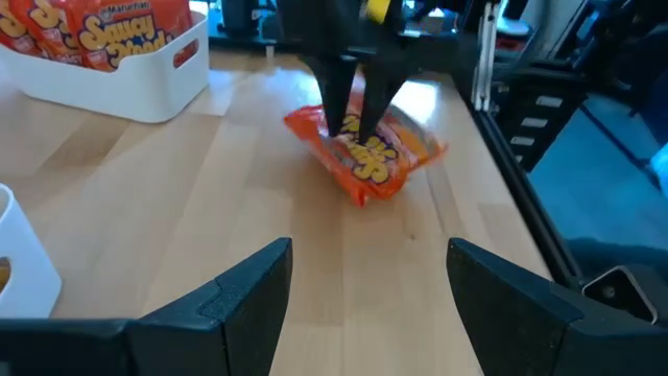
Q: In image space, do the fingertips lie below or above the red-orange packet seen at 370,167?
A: below
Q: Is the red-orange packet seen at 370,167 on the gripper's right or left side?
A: right
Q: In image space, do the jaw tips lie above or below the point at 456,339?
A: above
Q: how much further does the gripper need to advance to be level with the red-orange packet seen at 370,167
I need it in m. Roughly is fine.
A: 0.20
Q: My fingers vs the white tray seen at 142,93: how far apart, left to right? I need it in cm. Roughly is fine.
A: left by 21
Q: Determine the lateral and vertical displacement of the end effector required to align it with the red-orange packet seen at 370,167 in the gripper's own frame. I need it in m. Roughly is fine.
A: right by 0.02, down by 0.03
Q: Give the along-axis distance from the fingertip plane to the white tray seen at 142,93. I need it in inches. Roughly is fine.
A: 10
